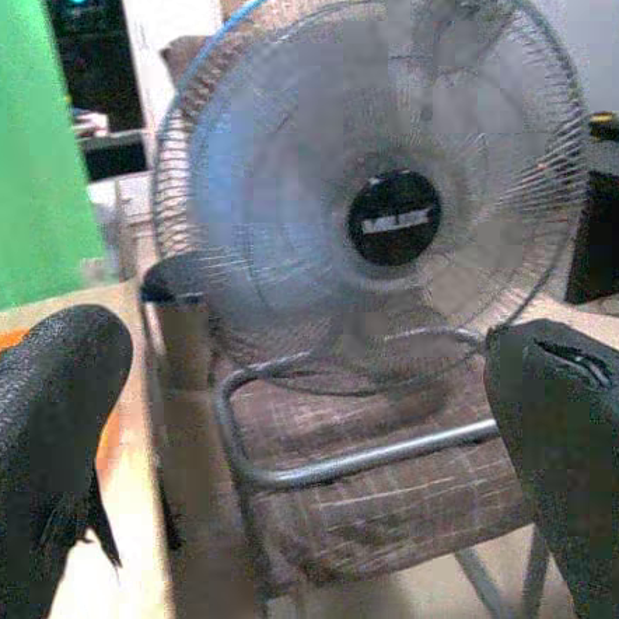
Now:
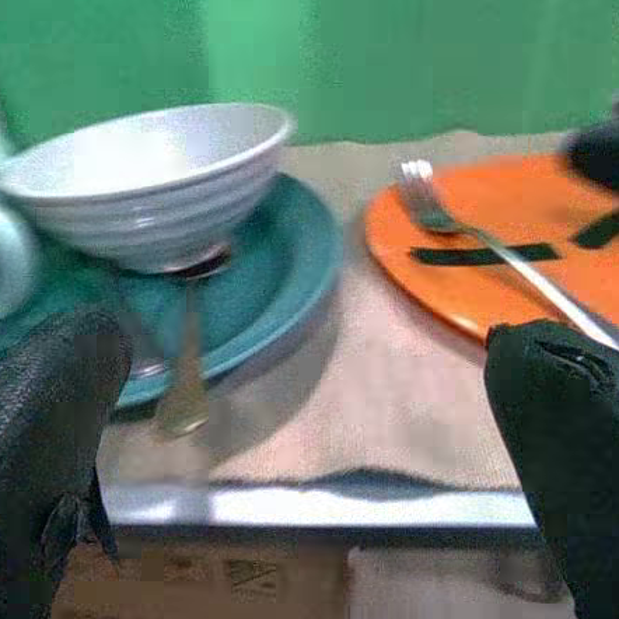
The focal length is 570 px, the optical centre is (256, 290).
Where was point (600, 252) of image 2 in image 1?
out of view
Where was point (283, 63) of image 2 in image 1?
out of view
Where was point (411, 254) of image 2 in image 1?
out of view
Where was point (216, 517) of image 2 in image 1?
out of view
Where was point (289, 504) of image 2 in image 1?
out of view
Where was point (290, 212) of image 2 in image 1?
out of view
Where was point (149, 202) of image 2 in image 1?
out of view
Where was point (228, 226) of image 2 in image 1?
out of view
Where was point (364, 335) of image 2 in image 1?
out of view
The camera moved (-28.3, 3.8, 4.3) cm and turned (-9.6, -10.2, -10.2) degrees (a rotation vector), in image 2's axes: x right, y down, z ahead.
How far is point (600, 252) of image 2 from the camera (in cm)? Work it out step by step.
Same point in image 1: out of view, so can't triangulate
Depth ≈ 27.7 cm
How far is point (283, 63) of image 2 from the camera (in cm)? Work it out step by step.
Same point in image 1: out of view, so can't triangulate
Depth ≈ 40.3 cm
